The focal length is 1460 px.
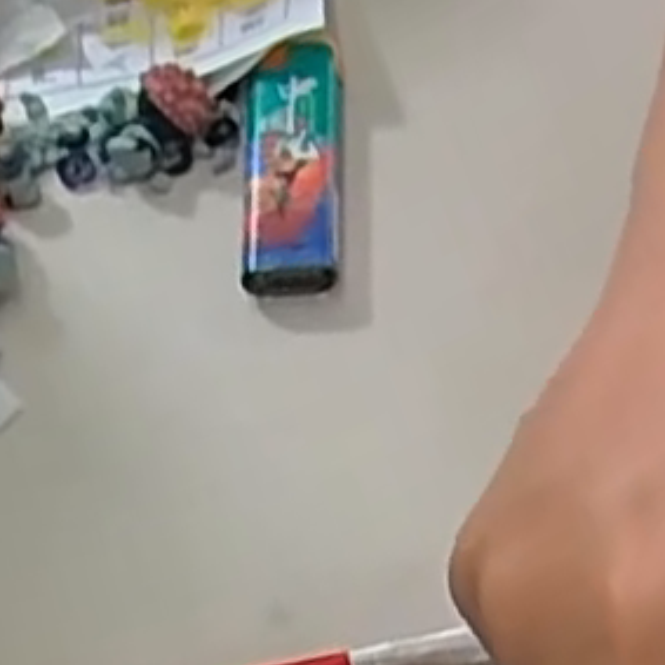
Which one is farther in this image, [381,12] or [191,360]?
[381,12]

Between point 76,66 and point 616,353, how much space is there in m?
0.229

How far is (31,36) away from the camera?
395 mm

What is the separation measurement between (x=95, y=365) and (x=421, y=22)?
0.437 ft

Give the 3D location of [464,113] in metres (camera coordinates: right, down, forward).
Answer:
(0.034, -0.057, 0.375)

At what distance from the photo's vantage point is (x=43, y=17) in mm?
398

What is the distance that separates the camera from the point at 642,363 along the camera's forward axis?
0.201m

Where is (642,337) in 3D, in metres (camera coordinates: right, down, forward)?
(0.044, 0.001, 0.207)

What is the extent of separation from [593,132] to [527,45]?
3.9 centimetres

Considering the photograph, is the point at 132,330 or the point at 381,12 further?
the point at 381,12

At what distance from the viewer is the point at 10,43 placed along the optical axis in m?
0.393

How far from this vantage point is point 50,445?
12.81 inches

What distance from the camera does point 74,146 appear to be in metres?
0.372

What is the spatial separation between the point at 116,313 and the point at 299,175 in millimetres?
55

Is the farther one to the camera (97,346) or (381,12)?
(381,12)

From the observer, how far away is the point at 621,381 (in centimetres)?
20.0

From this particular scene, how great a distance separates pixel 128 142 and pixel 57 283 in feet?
0.127

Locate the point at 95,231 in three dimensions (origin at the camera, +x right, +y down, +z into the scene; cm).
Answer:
(-5.9, -2.5, 36.4)

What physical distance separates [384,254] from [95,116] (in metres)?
0.088

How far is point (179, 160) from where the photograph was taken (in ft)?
1.210

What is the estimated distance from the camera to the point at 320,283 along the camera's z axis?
338 mm
